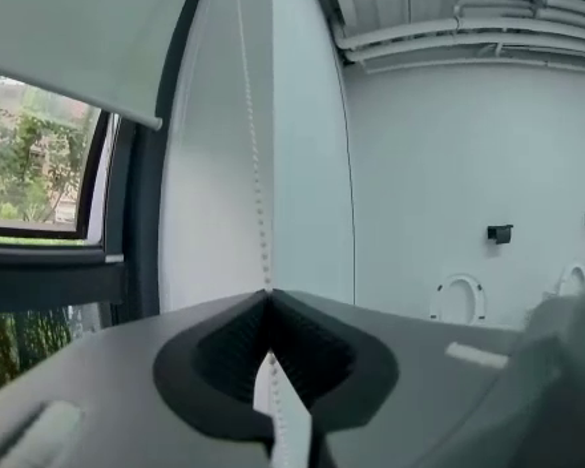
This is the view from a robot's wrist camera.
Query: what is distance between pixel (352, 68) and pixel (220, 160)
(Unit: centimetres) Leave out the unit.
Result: 207.3
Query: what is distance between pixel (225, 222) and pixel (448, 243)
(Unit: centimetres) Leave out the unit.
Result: 152.1
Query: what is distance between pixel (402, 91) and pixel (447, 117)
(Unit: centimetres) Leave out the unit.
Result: 44.8
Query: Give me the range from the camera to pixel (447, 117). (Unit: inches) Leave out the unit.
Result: 48.9
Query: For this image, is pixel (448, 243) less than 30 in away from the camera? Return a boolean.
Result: False
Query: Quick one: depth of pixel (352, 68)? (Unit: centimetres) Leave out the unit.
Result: 151.2
